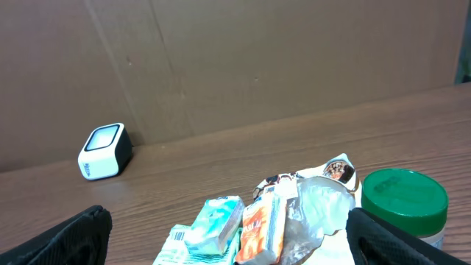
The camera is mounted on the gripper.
the printed barcode label at <177, 238> side relative to gripper (left/right) - Left
the green-lidded jar side relative to gripper (left/right) - Right
the printed barcode label at <177, 238> vertical offset from gripper line, end-effector frame - Down 0.187 m
